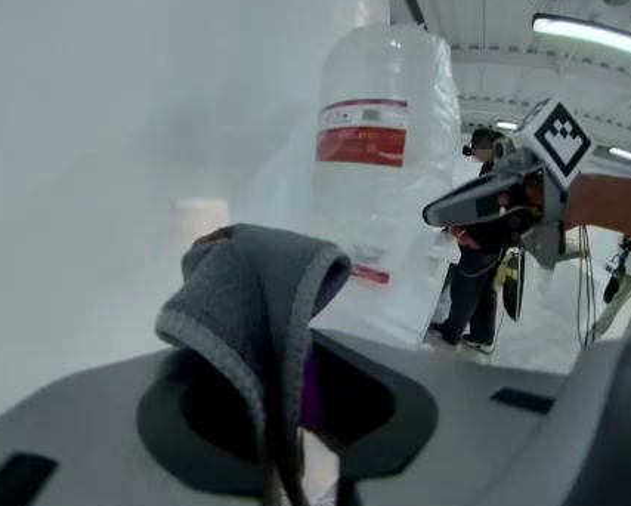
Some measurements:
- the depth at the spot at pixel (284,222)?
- 69.4 cm
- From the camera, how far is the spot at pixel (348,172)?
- 34.0 cm
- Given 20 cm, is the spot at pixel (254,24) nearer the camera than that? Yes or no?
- no
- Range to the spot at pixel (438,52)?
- 26.2 cm
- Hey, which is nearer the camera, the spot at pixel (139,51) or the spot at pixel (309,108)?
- the spot at pixel (139,51)
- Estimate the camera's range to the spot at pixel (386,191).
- 32.9 cm
